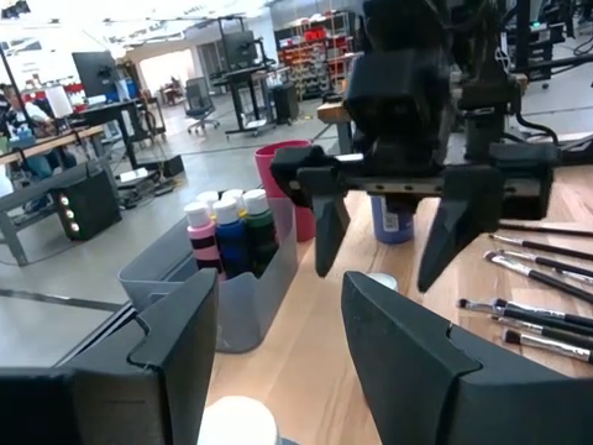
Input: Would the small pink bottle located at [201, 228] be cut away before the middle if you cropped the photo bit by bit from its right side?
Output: no
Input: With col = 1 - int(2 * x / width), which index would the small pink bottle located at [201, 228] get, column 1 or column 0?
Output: column 1
